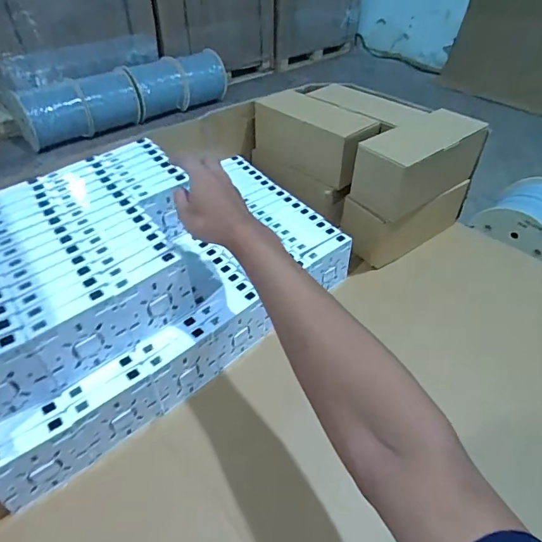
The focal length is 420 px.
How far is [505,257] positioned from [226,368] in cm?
46.2

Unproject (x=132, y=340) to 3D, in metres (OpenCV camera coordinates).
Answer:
(-0.160, 0.080, 0.483)

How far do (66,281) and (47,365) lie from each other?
8.7 cm

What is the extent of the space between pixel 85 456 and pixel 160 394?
0.328 feet

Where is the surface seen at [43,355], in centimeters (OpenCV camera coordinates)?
(-22.3, 8.3, 40.8)

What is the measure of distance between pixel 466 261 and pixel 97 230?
0.56 meters

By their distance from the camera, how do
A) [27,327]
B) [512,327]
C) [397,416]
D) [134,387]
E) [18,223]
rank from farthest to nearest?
[512,327] → [18,223] → [134,387] → [27,327] → [397,416]

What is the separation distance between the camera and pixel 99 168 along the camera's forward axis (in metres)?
0.61

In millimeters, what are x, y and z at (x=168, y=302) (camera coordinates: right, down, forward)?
(-122, 37, 495)

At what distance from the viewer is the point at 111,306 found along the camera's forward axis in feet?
1.42

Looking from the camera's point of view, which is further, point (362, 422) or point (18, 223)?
point (18, 223)

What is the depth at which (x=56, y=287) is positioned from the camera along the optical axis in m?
0.44

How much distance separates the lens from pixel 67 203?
54.8 centimetres

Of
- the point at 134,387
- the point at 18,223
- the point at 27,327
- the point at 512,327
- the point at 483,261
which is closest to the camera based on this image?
the point at 27,327

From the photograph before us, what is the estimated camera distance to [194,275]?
22.87 inches

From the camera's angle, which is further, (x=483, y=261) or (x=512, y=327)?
(x=483, y=261)

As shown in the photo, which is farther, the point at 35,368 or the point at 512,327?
the point at 512,327

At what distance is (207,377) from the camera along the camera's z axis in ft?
1.79

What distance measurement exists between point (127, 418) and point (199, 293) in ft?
0.57

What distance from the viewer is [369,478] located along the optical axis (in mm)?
286

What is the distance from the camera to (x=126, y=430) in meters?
0.49

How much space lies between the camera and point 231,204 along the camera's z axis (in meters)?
0.43

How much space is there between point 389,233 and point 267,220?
20.1 cm
